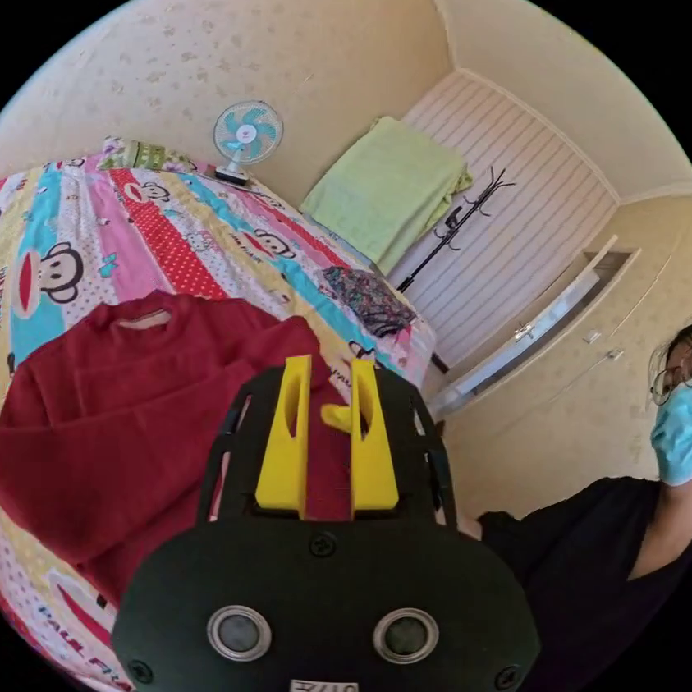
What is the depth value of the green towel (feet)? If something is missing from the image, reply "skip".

6.8 ft.

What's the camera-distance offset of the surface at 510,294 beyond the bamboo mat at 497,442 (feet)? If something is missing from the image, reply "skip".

skip

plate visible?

No.

